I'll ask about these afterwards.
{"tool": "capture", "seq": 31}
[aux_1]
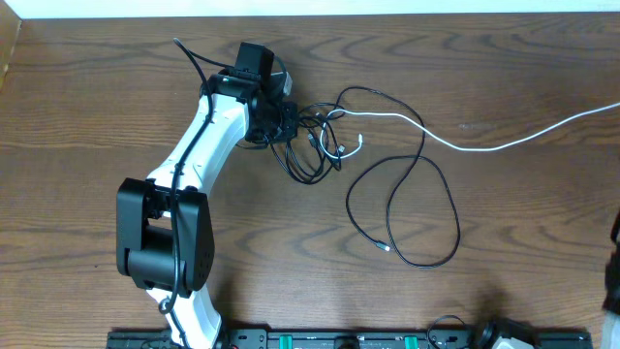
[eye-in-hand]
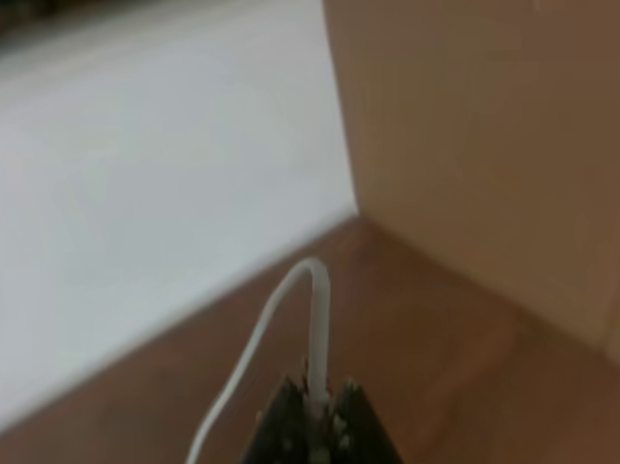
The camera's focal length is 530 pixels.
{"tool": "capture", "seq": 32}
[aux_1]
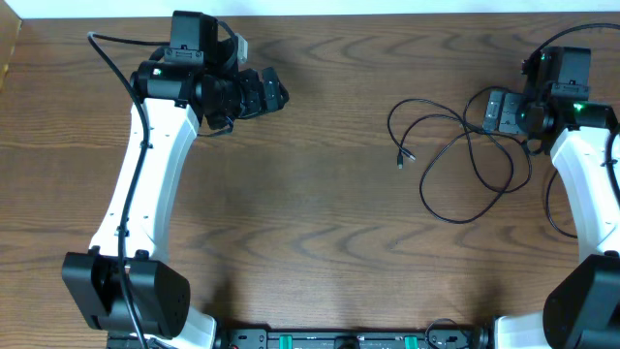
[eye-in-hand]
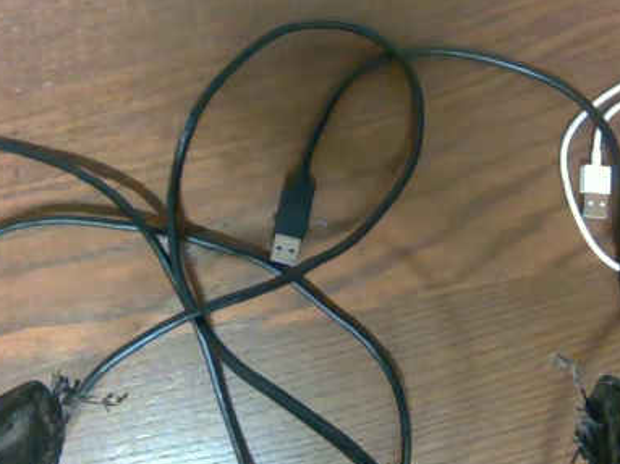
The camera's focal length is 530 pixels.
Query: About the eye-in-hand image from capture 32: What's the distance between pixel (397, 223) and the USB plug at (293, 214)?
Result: 2.0 in.
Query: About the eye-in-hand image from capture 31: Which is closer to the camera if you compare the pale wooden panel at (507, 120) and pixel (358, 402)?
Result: Pixel (358, 402).
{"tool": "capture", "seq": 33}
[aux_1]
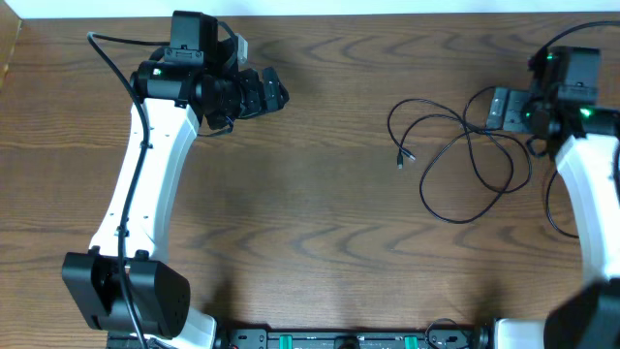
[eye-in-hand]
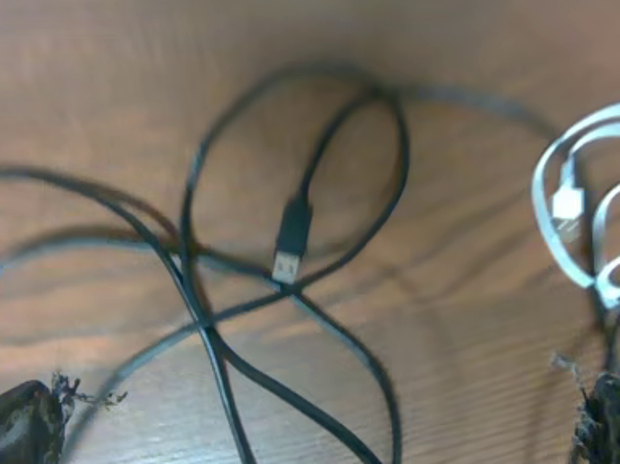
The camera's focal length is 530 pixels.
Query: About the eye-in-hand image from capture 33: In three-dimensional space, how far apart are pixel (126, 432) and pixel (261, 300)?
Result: 3.7 in.
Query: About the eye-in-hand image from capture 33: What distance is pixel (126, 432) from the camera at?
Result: 10.2 in.
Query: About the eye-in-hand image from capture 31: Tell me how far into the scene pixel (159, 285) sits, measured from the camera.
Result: 26.6 in.
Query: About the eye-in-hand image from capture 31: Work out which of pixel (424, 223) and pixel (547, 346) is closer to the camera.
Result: Pixel (547, 346).
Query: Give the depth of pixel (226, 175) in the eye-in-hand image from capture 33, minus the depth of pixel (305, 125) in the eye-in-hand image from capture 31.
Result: -16.8 in.
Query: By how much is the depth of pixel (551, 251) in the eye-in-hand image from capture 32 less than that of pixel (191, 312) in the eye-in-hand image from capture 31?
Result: 17.7 in.
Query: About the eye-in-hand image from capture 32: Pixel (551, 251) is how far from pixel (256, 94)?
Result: 6.4 in.
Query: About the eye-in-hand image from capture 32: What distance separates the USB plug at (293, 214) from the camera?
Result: 9.8 in.
